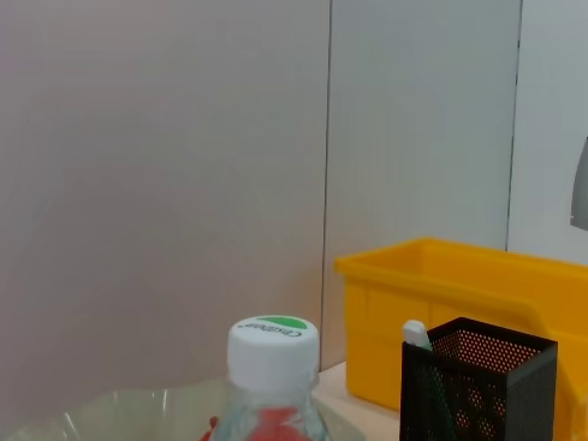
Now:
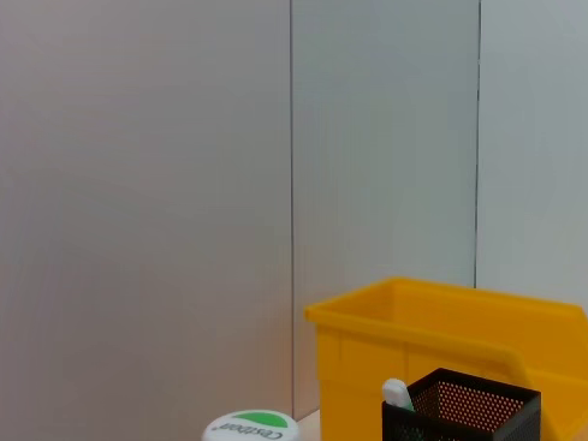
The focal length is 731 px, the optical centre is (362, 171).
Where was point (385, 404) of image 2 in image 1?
[405, 344]
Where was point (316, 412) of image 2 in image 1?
[342, 363]
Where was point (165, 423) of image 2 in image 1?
[198, 358]
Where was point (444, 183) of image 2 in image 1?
[478, 151]
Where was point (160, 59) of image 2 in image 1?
[204, 10]
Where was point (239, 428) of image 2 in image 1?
[263, 327]
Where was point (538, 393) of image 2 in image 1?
[555, 343]
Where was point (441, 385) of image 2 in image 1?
[462, 333]
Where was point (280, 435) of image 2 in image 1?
[300, 334]
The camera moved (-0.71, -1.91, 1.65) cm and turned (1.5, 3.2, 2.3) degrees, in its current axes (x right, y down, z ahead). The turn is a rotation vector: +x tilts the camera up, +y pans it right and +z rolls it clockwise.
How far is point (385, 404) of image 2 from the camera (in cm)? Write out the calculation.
Match in image 1: (405, 344)
Lens distortion: small
Corrected for the turn = (405, 344) rotated by (-1.5, -3.2, -2.3) degrees = (372, 363)
Shift in y = 363 − 404 = -41 px
Pixels from centre = 363 − 171 = 192 px
Depth = (focal length × move down − pixels from centre × move ahead) / shift = (731 × (-1.91) − 192 × 1.65) / (-41) = (-1396.21 − 316.8) / (-41) = -1713.01 / (-41) = 41.8 cm
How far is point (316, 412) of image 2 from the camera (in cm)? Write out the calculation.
Match in image 1: (342, 363)
Lens distortion: small
Corrected for the turn = (342, 363) rotated by (-1.5, -3.2, -2.3) degrees = (309, 386)
Shift in y = 386 − 412 = -26 px
Pixels from centre = 386 − 171 = 215 px
Depth = (focal length × move down − pixels from centre × move ahead) / shift = (731 × (-1.91) − 215 × 1.65) / (-26) = (-1396.21 − 354.75) / (-26) = -1750.96 / (-26) = 67.3 cm
